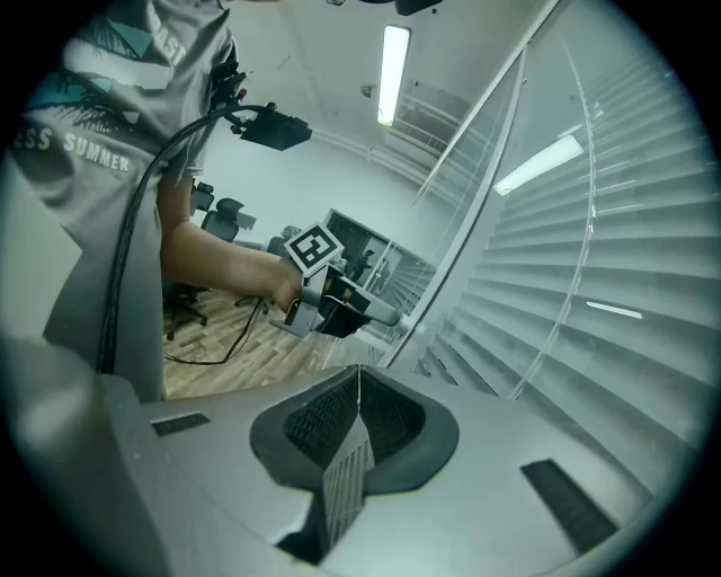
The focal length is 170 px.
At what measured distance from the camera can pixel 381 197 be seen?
2.86 metres

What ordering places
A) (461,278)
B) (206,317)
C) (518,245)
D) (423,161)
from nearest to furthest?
(518,245) → (461,278) → (206,317) → (423,161)

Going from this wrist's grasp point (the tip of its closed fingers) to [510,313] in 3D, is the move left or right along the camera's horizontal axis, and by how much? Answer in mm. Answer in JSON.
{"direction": "right", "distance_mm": 157}

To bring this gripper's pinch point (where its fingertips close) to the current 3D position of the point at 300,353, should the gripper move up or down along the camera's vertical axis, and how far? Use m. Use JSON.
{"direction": "down", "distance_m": 0.736}

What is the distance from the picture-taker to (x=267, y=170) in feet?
9.03

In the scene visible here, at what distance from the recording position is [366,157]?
2.52m

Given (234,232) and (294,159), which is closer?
(234,232)

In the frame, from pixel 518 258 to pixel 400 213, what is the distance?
10.018 ft

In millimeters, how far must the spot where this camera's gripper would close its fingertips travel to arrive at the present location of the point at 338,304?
137

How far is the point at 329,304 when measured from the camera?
0.24 metres

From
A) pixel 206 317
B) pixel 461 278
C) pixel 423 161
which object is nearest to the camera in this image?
pixel 461 278

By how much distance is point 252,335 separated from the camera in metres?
1.65

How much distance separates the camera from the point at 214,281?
235 mm

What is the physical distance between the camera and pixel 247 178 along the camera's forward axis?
2762mm

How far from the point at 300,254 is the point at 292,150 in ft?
12.33

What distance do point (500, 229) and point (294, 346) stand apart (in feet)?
6.82

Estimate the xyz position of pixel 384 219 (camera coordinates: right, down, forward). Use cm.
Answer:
(41.6, -116.3, 294.7)

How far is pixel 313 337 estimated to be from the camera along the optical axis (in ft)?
7.23

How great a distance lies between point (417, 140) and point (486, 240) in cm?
271.4

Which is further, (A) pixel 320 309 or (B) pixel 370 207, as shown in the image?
(B) pixel 370 207

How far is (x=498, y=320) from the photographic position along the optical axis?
149 millimetres

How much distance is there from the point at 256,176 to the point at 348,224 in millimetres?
2176

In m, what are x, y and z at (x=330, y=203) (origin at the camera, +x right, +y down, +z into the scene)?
(-0.568, -1.466, 2.915)

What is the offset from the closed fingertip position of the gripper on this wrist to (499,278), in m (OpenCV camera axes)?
(0.178, -0.059, 0.070)

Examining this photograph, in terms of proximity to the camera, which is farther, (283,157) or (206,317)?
(283,157)

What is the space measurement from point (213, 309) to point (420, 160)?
11.742 ft

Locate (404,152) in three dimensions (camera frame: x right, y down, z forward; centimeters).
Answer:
(69.7, -210.8, 229.9)
